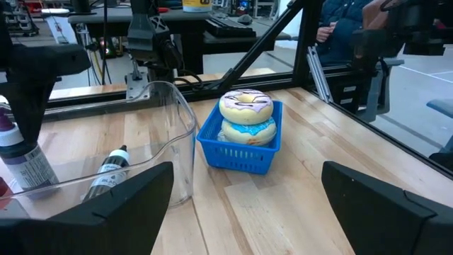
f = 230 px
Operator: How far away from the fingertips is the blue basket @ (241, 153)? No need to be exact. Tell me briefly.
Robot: It measures 20 cm.
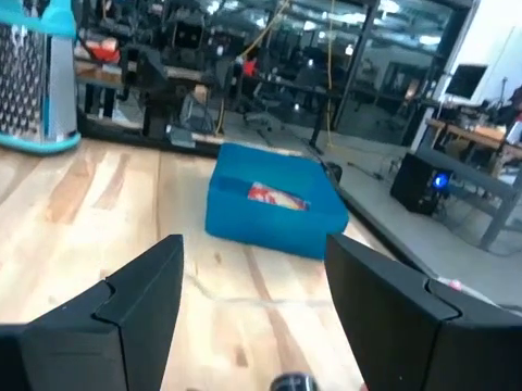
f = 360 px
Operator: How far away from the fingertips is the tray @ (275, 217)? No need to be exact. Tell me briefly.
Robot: It measures 34 cm.
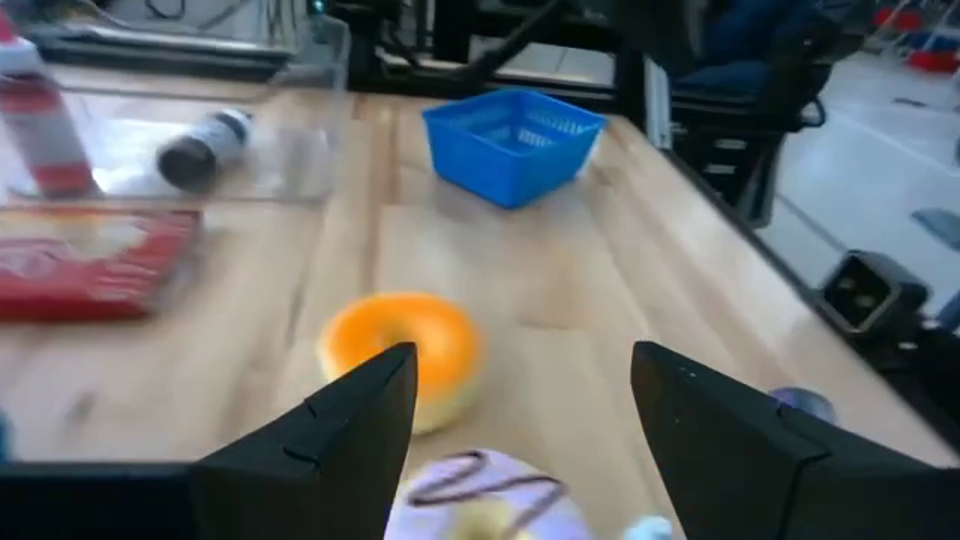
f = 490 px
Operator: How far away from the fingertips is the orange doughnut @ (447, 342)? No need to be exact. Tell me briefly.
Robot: It measures 14 cm.
